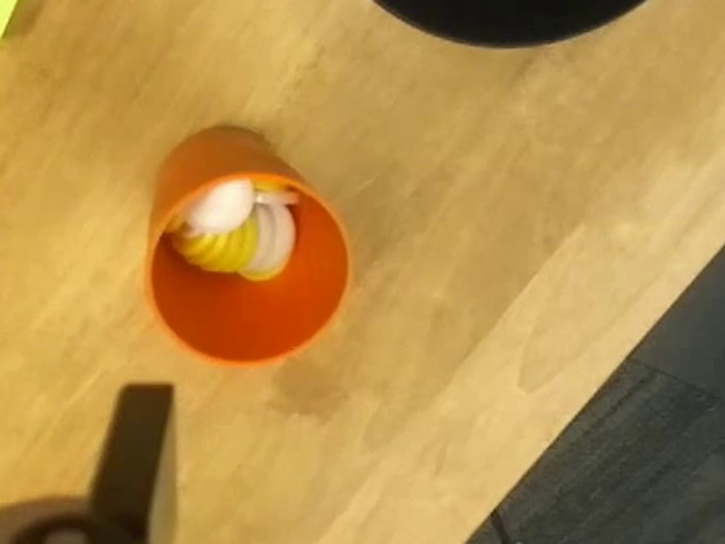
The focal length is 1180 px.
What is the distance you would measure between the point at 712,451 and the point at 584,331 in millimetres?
1124

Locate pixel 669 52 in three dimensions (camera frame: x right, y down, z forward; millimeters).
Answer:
(132, -95, 523)

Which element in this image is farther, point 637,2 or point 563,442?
point 563,442

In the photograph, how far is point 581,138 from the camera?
0.531 meters

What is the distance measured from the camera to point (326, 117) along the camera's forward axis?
49.9 cm

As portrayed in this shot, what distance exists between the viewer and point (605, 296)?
22.51 inches

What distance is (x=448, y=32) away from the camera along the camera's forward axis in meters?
0.425

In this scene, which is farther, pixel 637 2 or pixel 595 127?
pixel 595 127

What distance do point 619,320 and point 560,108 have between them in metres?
0.117

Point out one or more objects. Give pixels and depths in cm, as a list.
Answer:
- cup (260, 321): 46.4 cm

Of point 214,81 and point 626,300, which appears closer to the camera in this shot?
point 214,81

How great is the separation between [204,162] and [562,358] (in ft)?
0.747

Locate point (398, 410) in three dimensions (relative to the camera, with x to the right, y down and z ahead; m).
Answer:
(0.017, 0.067, 0.573)

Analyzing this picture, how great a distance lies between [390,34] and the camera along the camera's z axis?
489mm

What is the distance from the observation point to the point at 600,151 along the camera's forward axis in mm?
537

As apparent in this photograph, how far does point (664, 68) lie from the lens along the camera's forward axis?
0.526 metres

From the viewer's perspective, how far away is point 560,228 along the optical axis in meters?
0.550

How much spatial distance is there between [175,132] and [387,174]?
0.095 metres
